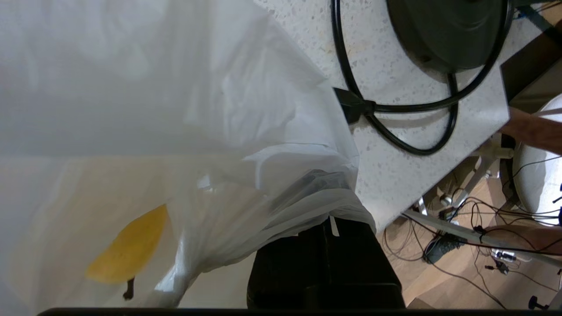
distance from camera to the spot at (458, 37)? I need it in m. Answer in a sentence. The z-distance from the camera to the spot at (458, 37) is 0.360 m.
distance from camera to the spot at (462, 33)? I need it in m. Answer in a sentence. The z-distance from the camera to the spot at (462, 33) is 0.362 m.
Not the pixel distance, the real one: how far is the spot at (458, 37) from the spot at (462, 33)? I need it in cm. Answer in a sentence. In the real scene, the spot at (458, 37) and the spot at (462, 33) are separated by 0.8 cm, point to point.
